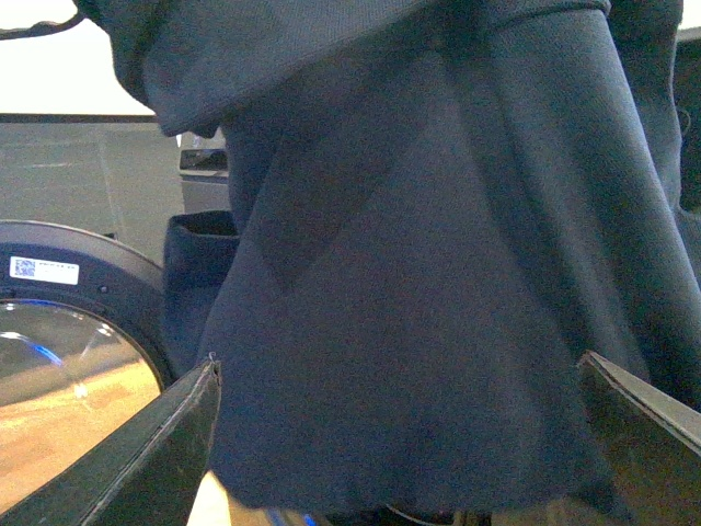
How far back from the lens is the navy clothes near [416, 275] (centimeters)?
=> About 15.9cm.
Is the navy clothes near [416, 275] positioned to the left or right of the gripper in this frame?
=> Right.
